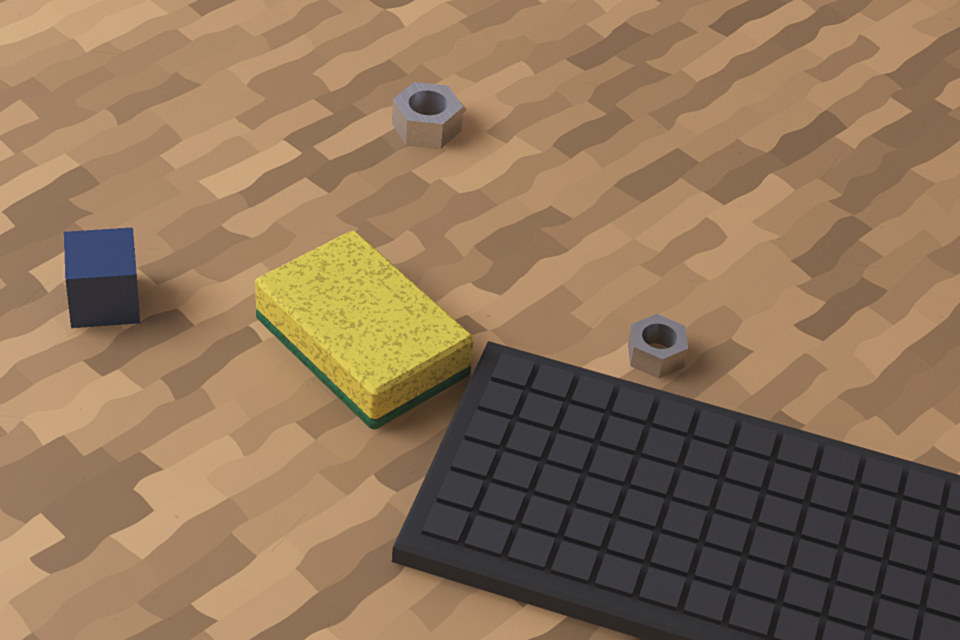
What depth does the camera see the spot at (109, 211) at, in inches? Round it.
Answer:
38 inches or so.
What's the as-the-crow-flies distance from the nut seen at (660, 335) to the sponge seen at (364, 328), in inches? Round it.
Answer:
I'd say 6 inches.
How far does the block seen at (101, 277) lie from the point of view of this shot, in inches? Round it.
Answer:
Its depth is about 35 inches.
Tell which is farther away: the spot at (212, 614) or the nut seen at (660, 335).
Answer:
The nut seen at (660, 335), it's more distant.
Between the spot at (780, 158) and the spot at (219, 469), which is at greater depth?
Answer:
It would be the spot at (780, 158).
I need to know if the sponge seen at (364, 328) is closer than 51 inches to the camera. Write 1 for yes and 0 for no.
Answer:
1
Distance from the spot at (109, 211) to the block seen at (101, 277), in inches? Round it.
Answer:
My estimate is 3 inches.
